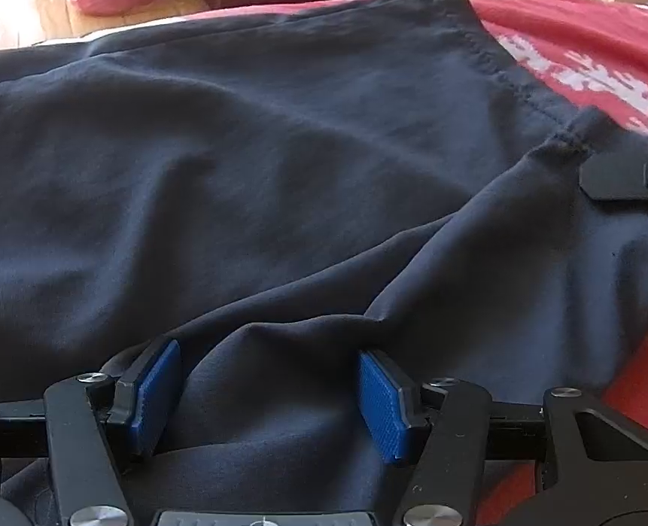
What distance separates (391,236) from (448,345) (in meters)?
0.04

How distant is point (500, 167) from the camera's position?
0.697 feet

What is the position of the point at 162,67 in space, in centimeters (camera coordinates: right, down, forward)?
(-6.3, -7.8, 20.9)

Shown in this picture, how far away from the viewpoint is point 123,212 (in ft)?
0.55

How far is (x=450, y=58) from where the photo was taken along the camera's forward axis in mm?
255

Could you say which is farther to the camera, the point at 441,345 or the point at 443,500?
the point at 441,345

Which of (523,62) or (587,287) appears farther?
(523,62)

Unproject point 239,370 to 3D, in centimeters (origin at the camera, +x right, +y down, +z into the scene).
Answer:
(-2.0, 2.6, 13.3)

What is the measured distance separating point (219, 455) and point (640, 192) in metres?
0.16

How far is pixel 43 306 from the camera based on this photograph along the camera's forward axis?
0.461 ft

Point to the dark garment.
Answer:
(152, 197)

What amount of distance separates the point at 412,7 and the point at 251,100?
12.1 cm

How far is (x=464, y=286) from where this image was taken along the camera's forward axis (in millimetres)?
160

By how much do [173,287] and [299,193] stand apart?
5.4cm

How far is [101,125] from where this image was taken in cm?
18.4

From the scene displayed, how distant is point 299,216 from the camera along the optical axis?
0.18 m

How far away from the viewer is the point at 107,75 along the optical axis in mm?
193

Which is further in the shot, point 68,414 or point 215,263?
point 215,263
